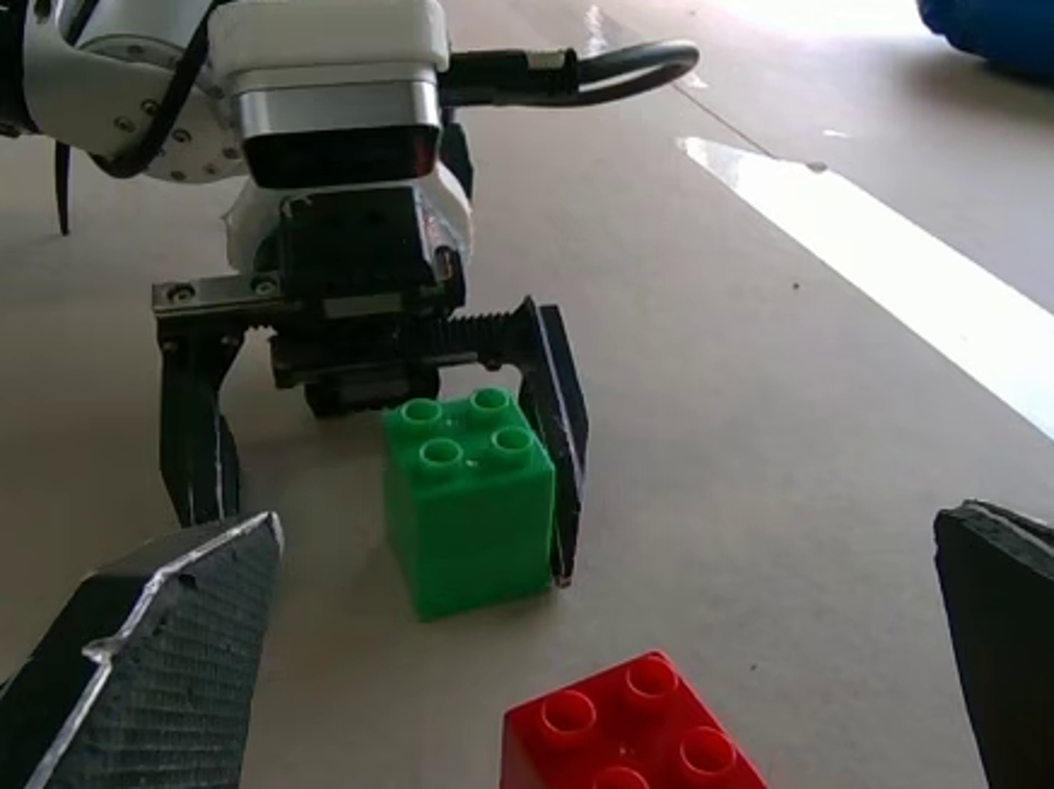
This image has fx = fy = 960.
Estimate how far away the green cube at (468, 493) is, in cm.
21.4
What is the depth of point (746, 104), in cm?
49.4
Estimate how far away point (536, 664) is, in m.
0.205
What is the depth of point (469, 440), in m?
0.210
